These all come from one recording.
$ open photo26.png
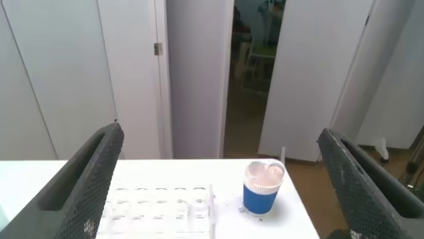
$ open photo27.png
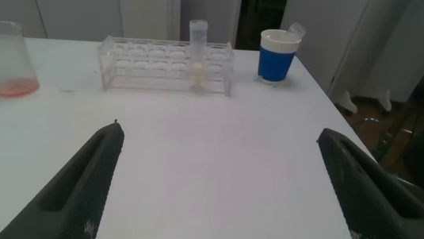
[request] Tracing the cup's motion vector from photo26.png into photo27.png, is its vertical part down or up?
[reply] up
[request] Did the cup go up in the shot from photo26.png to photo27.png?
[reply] yes
